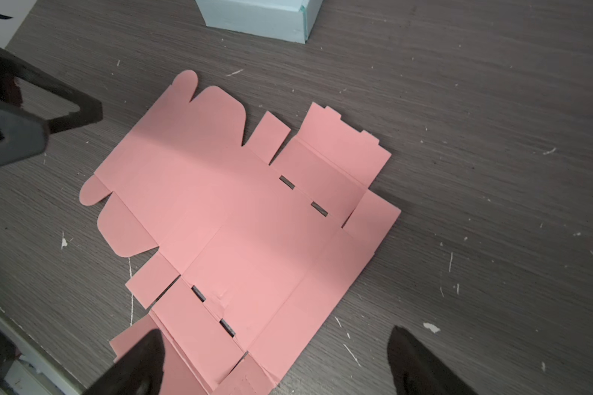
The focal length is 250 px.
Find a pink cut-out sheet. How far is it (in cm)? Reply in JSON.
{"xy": [270, 259], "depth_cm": 26.0}
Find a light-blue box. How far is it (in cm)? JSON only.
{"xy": [265, 3], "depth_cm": 29.0}
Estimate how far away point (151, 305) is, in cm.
27.2
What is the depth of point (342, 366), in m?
0.23
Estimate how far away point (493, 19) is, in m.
0.28
